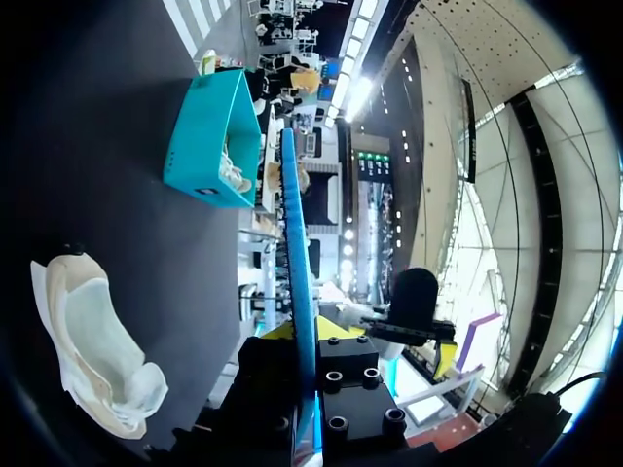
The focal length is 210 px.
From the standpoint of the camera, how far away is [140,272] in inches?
11.11

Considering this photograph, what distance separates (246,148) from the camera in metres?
0.709

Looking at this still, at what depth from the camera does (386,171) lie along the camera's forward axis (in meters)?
6.388

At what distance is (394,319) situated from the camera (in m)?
0.248

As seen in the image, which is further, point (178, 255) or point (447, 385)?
point (447, 385)

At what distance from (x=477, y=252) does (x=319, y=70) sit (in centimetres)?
638.4

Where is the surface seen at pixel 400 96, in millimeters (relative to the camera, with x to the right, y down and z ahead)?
(3113, -4840, 5283)

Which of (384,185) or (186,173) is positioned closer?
(186,173)

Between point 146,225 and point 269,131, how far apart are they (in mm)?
2141

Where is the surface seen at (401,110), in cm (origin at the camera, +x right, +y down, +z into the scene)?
(311.4, -433.0, 545.7)

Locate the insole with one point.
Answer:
(297, 292)

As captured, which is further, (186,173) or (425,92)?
(425,92)

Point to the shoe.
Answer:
(92,350)

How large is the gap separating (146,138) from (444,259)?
6235mm

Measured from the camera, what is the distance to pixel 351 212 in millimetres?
6399

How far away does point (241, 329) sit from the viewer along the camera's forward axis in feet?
11.845

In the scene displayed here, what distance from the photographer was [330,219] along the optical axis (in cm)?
643.5

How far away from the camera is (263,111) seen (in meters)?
1.403

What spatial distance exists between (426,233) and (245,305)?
4.877 m
